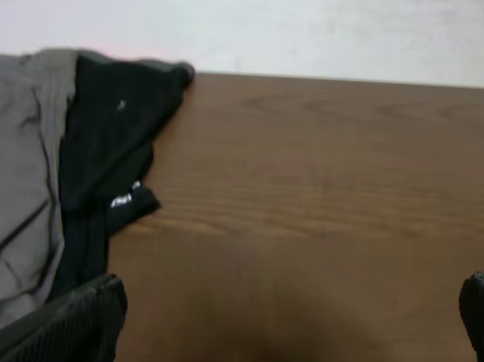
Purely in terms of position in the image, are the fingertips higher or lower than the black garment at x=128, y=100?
Lower.
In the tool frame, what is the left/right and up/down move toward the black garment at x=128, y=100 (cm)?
Left by 20.8 cm / down by 4.9 cm.
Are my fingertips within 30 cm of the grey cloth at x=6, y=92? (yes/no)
No.
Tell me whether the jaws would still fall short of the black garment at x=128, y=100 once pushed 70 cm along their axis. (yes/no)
No.
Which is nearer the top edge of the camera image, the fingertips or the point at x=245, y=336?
The fingertips.
